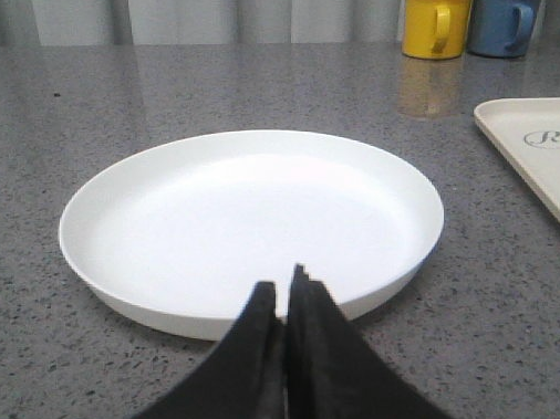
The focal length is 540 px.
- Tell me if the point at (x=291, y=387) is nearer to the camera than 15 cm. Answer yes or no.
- yes
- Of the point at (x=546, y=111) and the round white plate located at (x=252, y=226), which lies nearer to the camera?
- the round white plate located at (x=252, y=226)
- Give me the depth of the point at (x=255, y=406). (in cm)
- 7.0 cm
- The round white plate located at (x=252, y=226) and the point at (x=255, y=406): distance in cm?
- 21.8 cm
